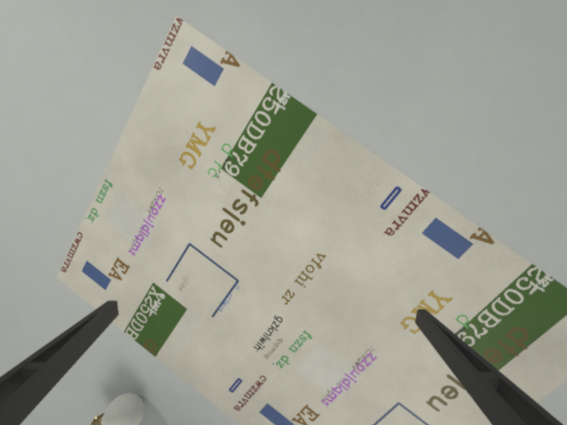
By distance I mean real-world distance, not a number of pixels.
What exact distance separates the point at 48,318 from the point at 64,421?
0.10 meters

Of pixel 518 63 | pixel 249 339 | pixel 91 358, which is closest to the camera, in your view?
pixel 518 63

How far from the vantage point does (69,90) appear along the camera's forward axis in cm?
18.0

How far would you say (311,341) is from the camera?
0.18 metres

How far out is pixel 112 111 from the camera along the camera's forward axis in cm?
17.7

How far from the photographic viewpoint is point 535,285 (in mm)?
144

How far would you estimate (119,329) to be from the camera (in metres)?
0.21

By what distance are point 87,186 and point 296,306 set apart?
16.7cm

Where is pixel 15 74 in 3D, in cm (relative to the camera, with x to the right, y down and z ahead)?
(-18.5, -9.5, 18.7)

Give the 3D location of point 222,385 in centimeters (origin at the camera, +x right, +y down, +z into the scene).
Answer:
(-4.4, 12.7, 19.9)

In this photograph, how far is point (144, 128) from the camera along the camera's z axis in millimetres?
174

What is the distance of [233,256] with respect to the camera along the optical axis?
0.18 meters

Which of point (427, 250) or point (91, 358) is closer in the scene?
point (427, 250)

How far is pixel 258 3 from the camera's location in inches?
5.78

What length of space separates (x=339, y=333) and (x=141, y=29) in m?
0.22

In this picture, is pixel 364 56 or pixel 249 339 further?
pixel 249 339

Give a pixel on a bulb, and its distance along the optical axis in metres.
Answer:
[119,416], 0.195 metres

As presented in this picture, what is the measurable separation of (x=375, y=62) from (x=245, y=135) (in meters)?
0.08
